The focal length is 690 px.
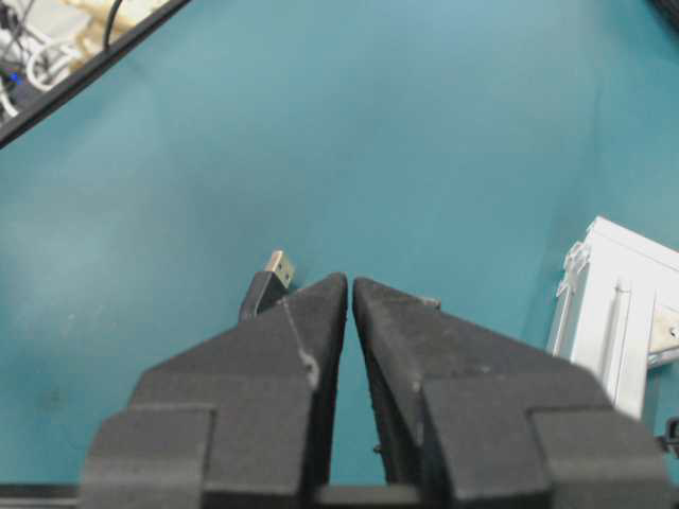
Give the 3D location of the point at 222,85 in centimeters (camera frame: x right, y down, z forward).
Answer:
(-5.7, -9.0, 34.7)

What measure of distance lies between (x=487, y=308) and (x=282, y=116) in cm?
13.8

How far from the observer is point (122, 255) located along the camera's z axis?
0.27 m

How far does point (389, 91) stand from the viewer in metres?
0.38

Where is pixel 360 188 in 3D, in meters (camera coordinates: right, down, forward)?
(0.012, -0.036, 0.323)

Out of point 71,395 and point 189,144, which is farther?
point 189,144

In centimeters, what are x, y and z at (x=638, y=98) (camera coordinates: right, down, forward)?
(19.0, -10.4, 43.1)

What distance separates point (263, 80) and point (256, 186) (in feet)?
0.26

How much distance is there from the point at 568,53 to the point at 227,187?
265mm

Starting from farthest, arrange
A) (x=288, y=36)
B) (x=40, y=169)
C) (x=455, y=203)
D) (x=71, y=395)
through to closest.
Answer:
(x=288, y=36), (x=455, y=203), (x=40, y=169), (x=71, y=395)

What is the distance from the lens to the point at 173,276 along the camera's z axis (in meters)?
0.27

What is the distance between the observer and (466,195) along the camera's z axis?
0.34 m

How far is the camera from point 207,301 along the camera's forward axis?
0.26 metres

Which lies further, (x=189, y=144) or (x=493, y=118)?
(x=493, y=118)

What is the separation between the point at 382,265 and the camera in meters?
0.30

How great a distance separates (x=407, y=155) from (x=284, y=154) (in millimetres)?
63

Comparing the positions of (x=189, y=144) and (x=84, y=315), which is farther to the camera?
(x=189, y=144)

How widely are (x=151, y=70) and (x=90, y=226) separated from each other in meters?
0.11

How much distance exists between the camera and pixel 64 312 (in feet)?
0.80

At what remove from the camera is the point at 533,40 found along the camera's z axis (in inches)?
17.57

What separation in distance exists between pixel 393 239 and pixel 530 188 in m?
0.09

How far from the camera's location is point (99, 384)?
0.23 meters

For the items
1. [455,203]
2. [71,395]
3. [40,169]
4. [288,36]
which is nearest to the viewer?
[71,395]
